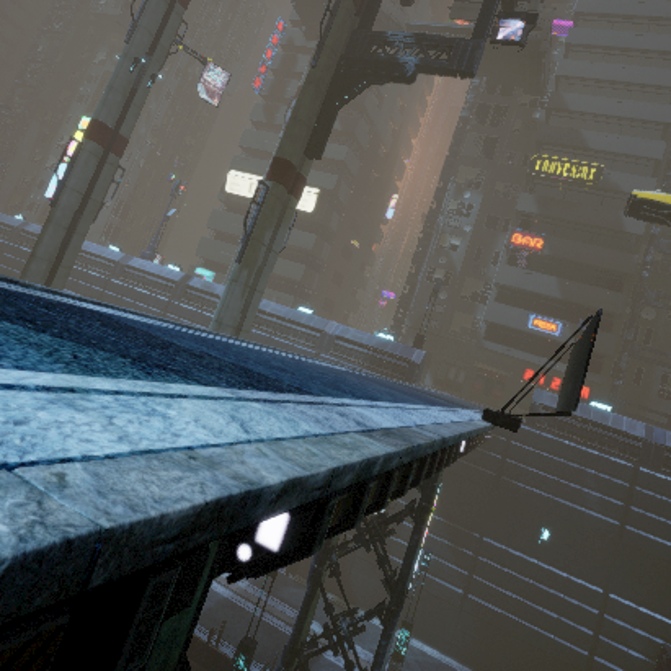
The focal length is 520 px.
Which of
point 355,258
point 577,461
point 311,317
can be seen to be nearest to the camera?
point 577,461

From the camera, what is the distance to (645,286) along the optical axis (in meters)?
38.4

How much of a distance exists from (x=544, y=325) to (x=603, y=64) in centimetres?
2161

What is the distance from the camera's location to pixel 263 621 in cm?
2582

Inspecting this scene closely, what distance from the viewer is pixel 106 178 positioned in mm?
26220

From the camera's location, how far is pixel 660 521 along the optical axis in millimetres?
25848

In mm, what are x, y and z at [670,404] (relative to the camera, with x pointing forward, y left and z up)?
(37036, -23536, -4592)

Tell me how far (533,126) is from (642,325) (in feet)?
60.9

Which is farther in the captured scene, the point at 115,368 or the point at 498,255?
the point at 498,255

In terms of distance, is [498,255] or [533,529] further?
[498,255]

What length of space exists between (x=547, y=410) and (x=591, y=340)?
66.0ft

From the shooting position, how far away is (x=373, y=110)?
49.4m

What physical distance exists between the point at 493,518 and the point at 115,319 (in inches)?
1066

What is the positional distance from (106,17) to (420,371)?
202 ft

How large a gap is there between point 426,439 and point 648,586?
27918mm

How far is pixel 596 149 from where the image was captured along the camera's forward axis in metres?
37.7

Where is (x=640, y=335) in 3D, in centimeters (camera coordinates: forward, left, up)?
(3808, -2245, 19)

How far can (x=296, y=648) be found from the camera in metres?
17.4

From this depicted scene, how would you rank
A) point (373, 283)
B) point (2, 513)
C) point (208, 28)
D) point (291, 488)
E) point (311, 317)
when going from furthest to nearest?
point (373, 283) > point (208, 28) > point (311, 317) > point (291, 488) > point (2, 513)

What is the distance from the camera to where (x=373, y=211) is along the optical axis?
189ft

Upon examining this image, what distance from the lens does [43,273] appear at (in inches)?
987

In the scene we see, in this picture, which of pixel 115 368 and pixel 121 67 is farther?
pixel 121 67

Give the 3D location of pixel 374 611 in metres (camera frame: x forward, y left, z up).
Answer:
(16.79, -1.19, -8.00)
